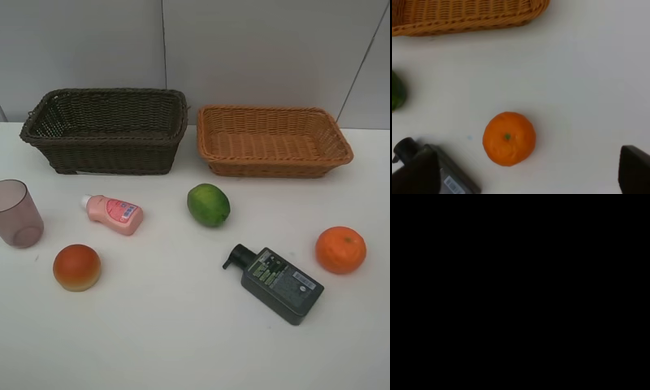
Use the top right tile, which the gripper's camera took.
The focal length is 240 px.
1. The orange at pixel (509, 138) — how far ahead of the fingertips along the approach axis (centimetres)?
17.9 cm
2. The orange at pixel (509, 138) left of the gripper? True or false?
True
